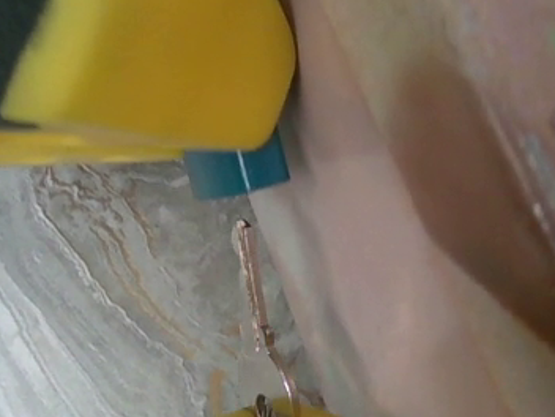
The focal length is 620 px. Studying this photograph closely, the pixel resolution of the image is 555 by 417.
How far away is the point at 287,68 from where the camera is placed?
3.17 inches

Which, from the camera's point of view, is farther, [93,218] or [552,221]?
[93,218]

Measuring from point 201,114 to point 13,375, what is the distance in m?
0.11

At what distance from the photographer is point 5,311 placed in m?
0.15

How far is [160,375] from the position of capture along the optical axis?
0.498 ft

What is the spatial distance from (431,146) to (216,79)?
0.02 m

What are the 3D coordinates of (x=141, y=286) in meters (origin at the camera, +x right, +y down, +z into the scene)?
(-0.035, 0.020, 0.157)

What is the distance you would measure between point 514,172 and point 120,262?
0.12 metres

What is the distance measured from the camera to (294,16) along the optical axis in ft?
0.26

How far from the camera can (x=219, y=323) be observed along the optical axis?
15.5cm

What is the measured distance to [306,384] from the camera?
151mm

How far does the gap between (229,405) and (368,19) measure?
11.4cm

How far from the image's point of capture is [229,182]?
0.271 ft

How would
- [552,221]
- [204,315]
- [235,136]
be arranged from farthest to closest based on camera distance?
1. [204,315]
2. [235,136]
3. [552,221]

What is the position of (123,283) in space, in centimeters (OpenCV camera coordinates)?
(-3.9, 1.9, 15.7)

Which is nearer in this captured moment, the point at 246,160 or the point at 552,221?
the point at 552,221

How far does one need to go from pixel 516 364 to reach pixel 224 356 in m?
0.11

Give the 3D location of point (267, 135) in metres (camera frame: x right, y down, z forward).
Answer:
(-0.001, -0.010, 0.081)

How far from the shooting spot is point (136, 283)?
0.515 ft

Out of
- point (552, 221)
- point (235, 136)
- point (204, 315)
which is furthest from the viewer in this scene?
point (204, 315)

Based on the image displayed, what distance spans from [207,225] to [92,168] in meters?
0.04

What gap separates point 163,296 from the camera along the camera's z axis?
0.514 feet
